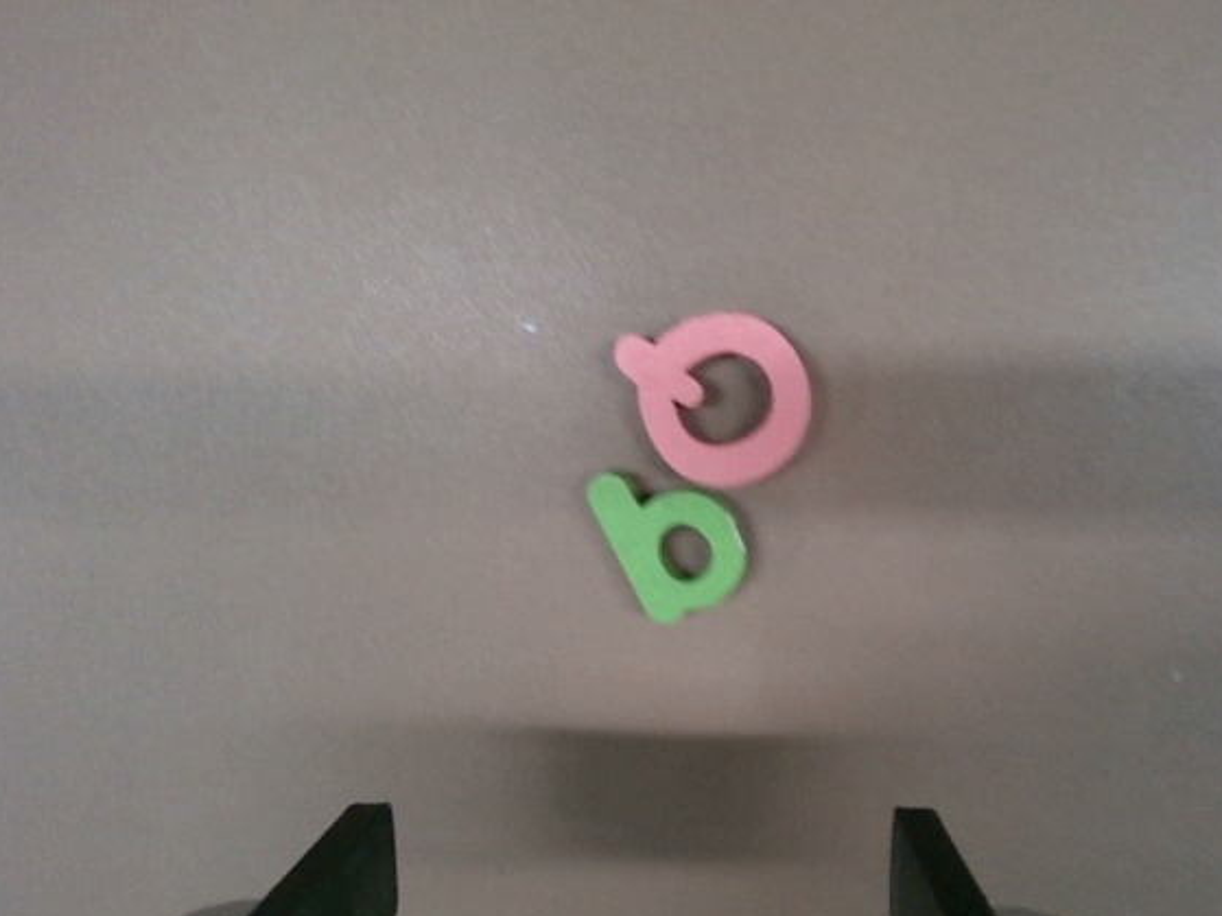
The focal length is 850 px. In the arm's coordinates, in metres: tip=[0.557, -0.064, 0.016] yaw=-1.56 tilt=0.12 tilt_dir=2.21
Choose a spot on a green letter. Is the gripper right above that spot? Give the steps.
Green letter: at (637, 525)
Going straight down, the gripper lands at: (659, 798)
Offset right in the image ≈ -0.001 m
Offset up in the image ≈ 0.062 m
Image right, in the arm's axes = (cos(yaw), sin(yaw)) = (cos(-1.56), sin(-1.56)) = (0.011, -1.000)
Image up, in the arm's axes = (-sin(yaw), cos(yaw)) = (1.000, 0.011)
Move = offset right × image right + offset up × image up = -0.001 × (0.011, -1.000) + 0.062 × (1.000, 0.011) = (0.062, 0.002) m
New position = tip + move = (0.557, -0.064) + (0.062, 0.002) = (0.619, -0.062) m
Length of the move = √(0.062² + 0.002²) = 0.062 m
Lined up (within 0.02 m)? 0.062 ≥ 0.02, so no
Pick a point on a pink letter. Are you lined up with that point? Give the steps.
Pink letter: at (656, 366)
Going straight down, the gripper lands at: (659, 798)
Offset right in the image ≈ 0.004 m
Offset up in the image ≈ 0.093 m
Image right, in the arm's axes = (cos(yaw), sin(yaw)) = (cos(-1.56), sin(-1.56)) = (0.011, -1.000)
Image up, in the arm's axes = (-sin(yaw), cos(yaw)) = (1.000, 0.011)
Move = offset right × image right + offset up × image up = 0.004 × (0.011, -1.000) + 0.093 × (1.000, 0.011) = (0.093, -0.003) m
New position = tip + move = (0.557, -0.064) + (0.093, -0.003) = (0.650, -0.067) m
Length of the move = √(0.093² + (-0.003)²) = 0.093 m
Lined up (within 0.02 m)? 0.093 ≥ 0.02, so no
